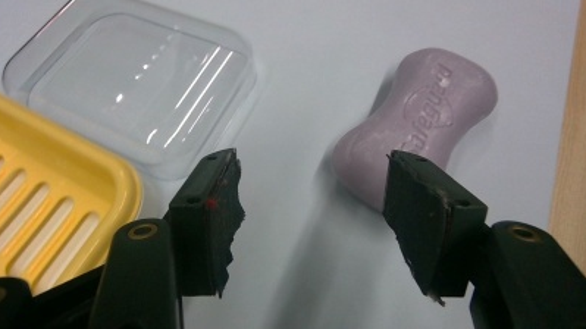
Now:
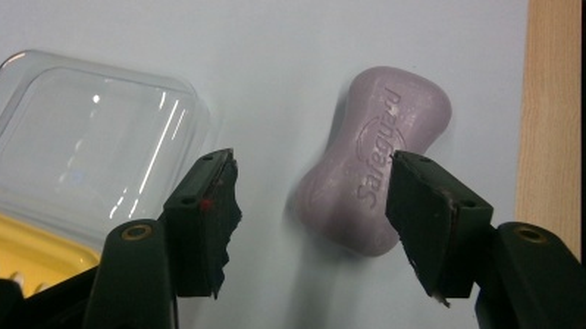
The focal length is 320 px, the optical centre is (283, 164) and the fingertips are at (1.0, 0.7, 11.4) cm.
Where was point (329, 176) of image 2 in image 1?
[374, 131]
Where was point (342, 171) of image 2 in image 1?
[388, 127]
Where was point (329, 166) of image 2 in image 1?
[375, 123]
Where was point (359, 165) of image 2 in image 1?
[405, 125]
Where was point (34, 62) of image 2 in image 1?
[99, 5]
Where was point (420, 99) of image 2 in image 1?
[471, 76]
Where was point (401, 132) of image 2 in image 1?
[449, 102]
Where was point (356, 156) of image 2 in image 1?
[402, 116]
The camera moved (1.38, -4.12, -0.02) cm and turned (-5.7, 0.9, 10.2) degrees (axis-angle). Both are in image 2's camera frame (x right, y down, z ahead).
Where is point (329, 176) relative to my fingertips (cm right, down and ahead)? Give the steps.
Same point in image 1: (374, 131)
Lens distortion: small
Corrected for the turn = (374, 131) rotated by (5.7, -0.9, -10.2) degrees = (360, 83)
Disparity in y = 83 - 176 = -93 px
Pixels from centre = 83 - 164 = -81 px
Depth = (focal length * move down - pixels from centre * move ahead) / disparity = (320 * (-4.12) - (-81) * (-0.02)) / (-93) = (-1318.4 - 1.62) / (-93) = -1320.02 / (-93) = 14.2 cm
Right of the camera = (x - centre x) * depth / focal length = (329 - 283) * 14.2 / 320 = 2.0 cm
Down from the camera = (y - centre y) * depth / focal length = (176 - 164) * 14.2 / 320 = 0.5 cm
Offset = (right, down, depth) - fingertips = (2.0, 0.5, 14.2) - (1.0, 0.7, 11.4) = (1.0, -0.2, 2.8) cm
Would closing now pinch that exact spot? no
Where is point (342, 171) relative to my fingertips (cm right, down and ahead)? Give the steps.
Same point in image 1: (388, 127)
Lens distortion: small
Corrected for the turn = (388, 127) rotated by (5.7, -0.9, -10.2) degrees = (373, 77)
Disparity in y = 77 - 171 = -94 px
Pixels from centre = 77 - 164 = -87 px
Depth = (focal length * move down - pixels from centre * move ahead) / disparity = (320 * (-4.12) - (-87) * (-0.02)) / (-94) = (-1318.4 - 1.74) / (-94) = -1320.14 / (-94) = 14.0 cm
Right of the camera = (x - centre x) * depth / focal length = (342 - 283) * 14.0 / 320 = 2.6 cm
Down from the camera = (y - centre y) * depth / focal length = (171 - 164) * 14.0 / 320 = 0.3 cm
Offset = (right, down, depth) - fingertips = (2.6, 0.3, 14.0) - (1.0, 0.7, 11.4) = (1.6, -0.4, 2.6) cm
Would closing now pinch that exact spot? no
